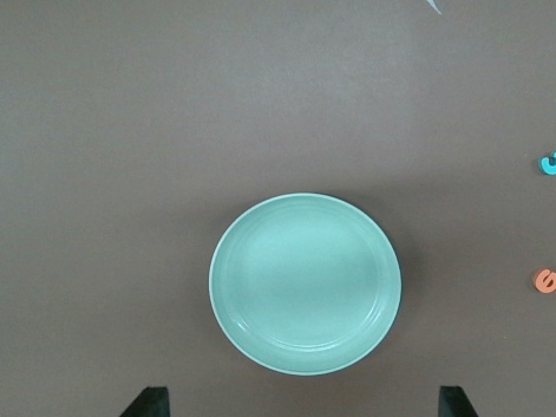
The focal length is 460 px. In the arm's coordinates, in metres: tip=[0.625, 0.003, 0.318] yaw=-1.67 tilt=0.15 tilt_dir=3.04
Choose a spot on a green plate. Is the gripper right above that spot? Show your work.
Green plate: pixel (305, 277)
Going straight down, the gripper lands at: (324, 213)
Offset right in the image ≈ -0.021 m
Offset up in the image ≈ -0.070 m
Image right, in the arm's axes = (cos(yaw), sin(yaw)) = (cos(-1.67), sin(-1.67)) = (-0.099, -0.995)
Image up, in the arm's axes = (-sin(yaw), cos(yaw)) = (0.995, -0.099)
Move = offset right × image right + offset up × image up = -0.021 × (-0.099, -0.995) + (-0.070) × (0.995, -0.099) = (-0.068, 0.028) m
Target = tip + move = (0.625, 0.003) + (-0.068, 0.028) = (0.557, 0.031) m
Distance to move = √((-0.068)² + 0.028²) = 0.074 m
Lined up (within 0.02 m)? 0.074 ≥ 0.02, so no
